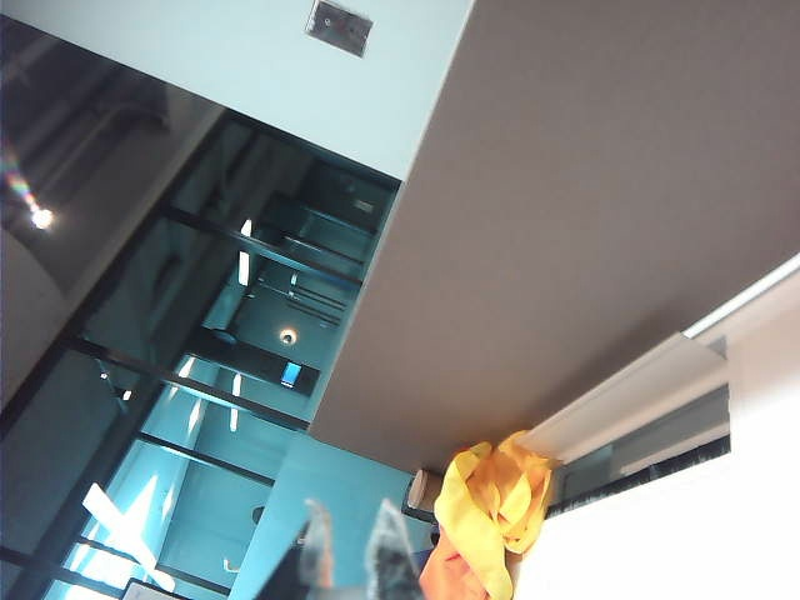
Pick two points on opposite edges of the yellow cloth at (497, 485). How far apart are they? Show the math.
True span: about 19.7 cm
Opposite edges: (470, 567), (516, 432)
Span in the image = sqrt((516 - 470)^2 + (567 - 432)^2) = 143 px
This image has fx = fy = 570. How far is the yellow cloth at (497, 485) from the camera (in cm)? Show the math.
Depth = focal length * true span / span in the image = 570 * 19.7 / 143 = 78.5 cm
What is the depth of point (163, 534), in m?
4.652
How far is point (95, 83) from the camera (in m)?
3.329
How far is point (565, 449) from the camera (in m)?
0.779
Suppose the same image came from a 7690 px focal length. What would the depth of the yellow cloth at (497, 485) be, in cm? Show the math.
Depth = focal length * true span / span in the image = 7690 * 19.7 / 143 = 1059.4 cm
